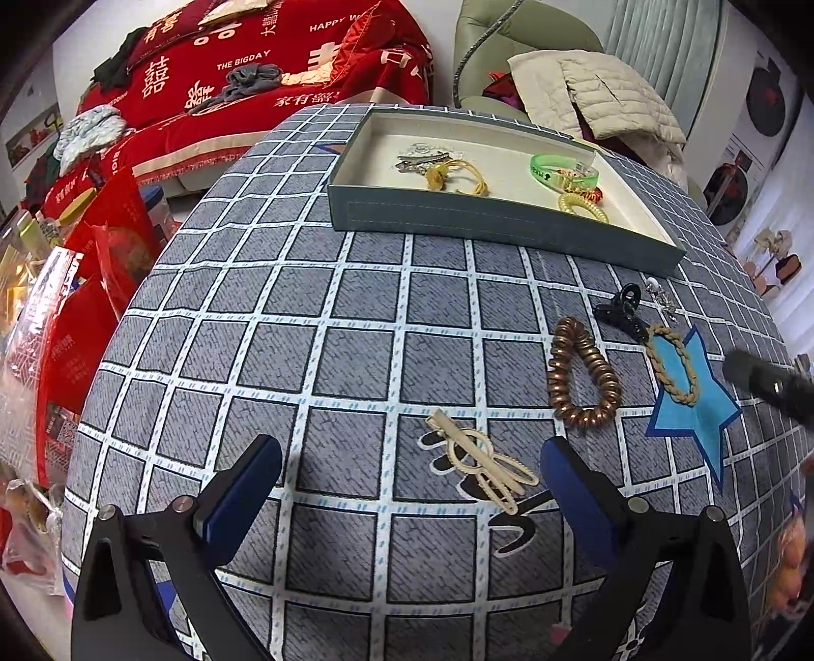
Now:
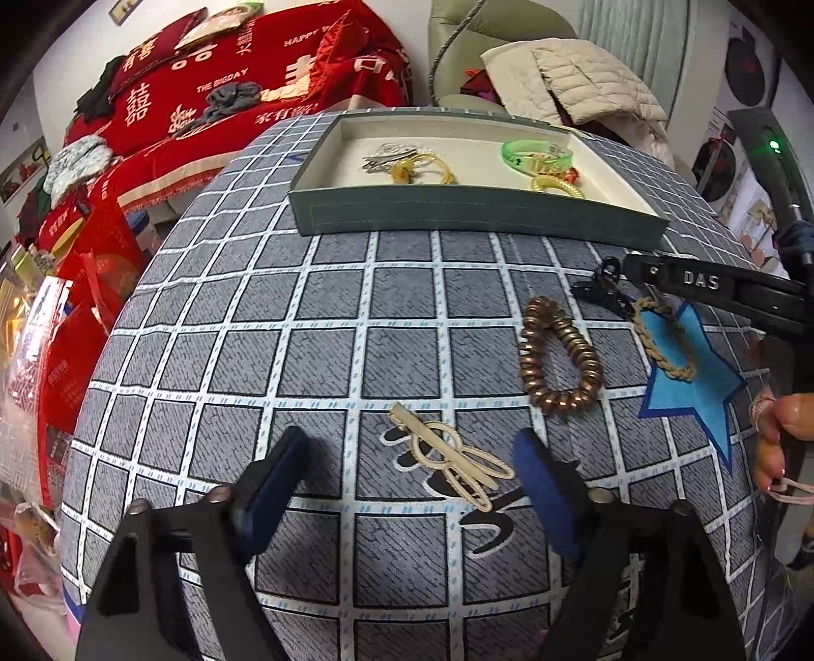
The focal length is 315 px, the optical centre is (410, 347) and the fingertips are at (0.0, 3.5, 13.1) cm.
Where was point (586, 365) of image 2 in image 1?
[608, 385]
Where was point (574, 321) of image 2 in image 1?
[595, 341]
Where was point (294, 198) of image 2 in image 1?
[332, 192]
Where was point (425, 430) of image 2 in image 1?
[462, 436]
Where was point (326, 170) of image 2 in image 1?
[359, 164]
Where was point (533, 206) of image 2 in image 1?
[561, 225]
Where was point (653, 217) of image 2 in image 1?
[670, 246]
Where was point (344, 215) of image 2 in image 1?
[381, 215]
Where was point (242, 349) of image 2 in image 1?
[274, 342]
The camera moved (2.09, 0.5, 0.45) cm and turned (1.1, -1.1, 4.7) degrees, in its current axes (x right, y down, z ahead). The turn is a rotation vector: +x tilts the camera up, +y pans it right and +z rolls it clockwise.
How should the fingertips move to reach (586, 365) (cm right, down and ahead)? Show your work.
Same point in image 1: (608, 385)
Lens distortion: too large to triangulate
Estimated depth ≈ 12.1 cm
Right of the camera ≈ 7.6 cm
Down from the camera ≈ 0.8 cm
From the fingertips = (right, down, depth) - fingertips = (7.6, 0.8, 12.1) - (0.0, 3.5, 13.1) = (7.6, -2.7, -1.0) cm
Is that point where the fingertips would close? no
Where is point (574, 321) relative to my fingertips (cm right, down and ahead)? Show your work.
Same point in image 1: (595, 341)
Lens distortion: too large to triangulate
Estimated depth ≈ 15.8 cm
Right of the camera ≈ 9.1 cm
Down from the camera ≈ -1.5 cm
From the fingertips = (right, down, depth) - fingertips = (9.1, -1.5, 15.8) - (0.0, 3.5, 13.1) = (9.1, -5.0, 2.7) cm
Is that point where the fingertips would close? no
